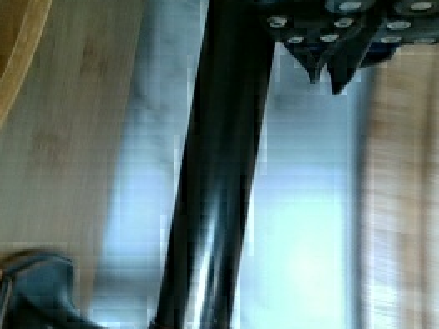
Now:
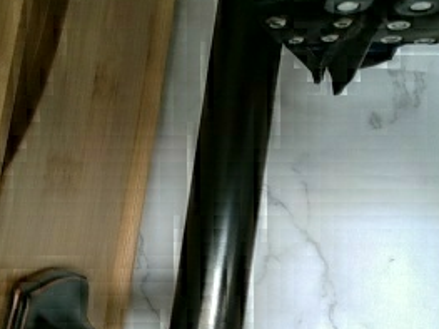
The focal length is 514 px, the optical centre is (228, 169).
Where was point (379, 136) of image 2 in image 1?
[283, 122]
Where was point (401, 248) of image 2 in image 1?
[300, 231]
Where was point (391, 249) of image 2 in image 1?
[290, 233]
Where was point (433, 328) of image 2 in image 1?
[327, 310]
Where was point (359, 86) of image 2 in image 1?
hidden
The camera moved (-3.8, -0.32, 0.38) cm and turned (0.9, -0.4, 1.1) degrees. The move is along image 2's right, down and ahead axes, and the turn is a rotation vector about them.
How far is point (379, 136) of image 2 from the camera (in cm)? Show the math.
Same point in image 1: (283, 122)
Lens distortion: small
Without the rotation = (283, 122) rotated by (-0.9, 0.4, -1.1) degrees = (286, 129)
Parallax in x = 286 - 379 = -93 px
Pixels from centre = 286 - 228 = 58 px
Depth = (focal length × move right - pixels from centre × move ahead) / parallax = (514 × (-3.8) - 58 × 0.38) / (-93) = (-1953.2 - 22.04) / (-93) = -1975.24 / (-93) = 21.2 cm
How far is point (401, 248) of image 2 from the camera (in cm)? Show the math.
Same point in image 1: (300, 231)
Lens distortion: small
Without the rotation = (300, 231) rotated by (-0.9, 0.4, -1.1) degrees = (305, 238)
Parallax in x = 305 - 401 = -96 px
Pixels from centre = 305 - 228 = 77 px
Depth = (focal length × move right - pixels from centre × move ahead) / parallax = (514 × (-3.8) - 77 × 0.38) / (-96) = (-1953.2 - 29.26) / (-96) = -1982.46 / (-96) = 20.7 cm
